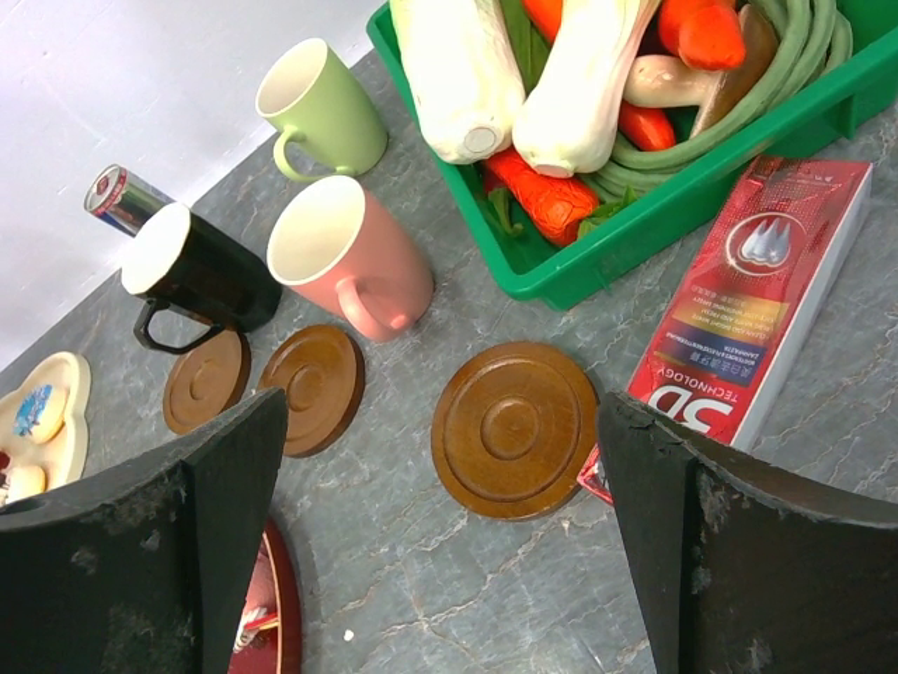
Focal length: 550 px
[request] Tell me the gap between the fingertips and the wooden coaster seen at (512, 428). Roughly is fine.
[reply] 19 centimeters.
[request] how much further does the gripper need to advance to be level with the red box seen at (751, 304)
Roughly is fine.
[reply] 9 centimeters.
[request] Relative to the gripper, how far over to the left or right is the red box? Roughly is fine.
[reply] 15 centimeters right.
